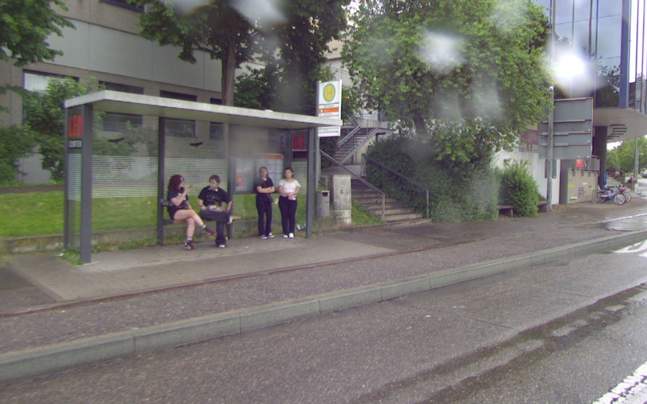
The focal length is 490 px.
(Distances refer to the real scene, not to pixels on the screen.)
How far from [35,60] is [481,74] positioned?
13026 mm

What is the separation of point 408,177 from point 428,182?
0.68 meters

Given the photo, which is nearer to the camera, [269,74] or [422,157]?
[422,157]

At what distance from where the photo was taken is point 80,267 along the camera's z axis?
7610mm

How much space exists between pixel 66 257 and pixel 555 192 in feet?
75.8

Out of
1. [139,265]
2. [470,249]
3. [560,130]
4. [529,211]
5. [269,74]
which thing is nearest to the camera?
[139,265]

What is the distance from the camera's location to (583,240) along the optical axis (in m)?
10.6

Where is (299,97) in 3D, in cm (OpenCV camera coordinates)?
(-96, -425, 2052)

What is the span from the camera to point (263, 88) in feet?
67.4

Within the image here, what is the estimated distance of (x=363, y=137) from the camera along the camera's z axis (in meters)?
27.3

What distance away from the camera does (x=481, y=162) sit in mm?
16243

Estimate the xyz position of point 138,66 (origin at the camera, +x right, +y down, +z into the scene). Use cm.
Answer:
(-727, -521, 1992)

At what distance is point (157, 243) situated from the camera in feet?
31.3

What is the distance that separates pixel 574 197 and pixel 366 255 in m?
22.9

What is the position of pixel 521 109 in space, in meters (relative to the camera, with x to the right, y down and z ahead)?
(5.71, -2.57, 13.45)

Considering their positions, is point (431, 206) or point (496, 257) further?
point (431, 206)

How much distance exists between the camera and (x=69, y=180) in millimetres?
8391

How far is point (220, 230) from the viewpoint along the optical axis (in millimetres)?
9532

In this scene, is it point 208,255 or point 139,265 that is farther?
point 208,255

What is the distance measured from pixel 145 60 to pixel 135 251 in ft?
44.1

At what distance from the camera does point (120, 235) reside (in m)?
9.42

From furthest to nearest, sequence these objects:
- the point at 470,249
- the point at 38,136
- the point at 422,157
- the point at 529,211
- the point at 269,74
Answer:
the point at 269,74
the point at 529,211
the point at 422,157
the point at 38,136
the point at 470,249

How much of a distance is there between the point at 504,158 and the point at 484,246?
472 inches
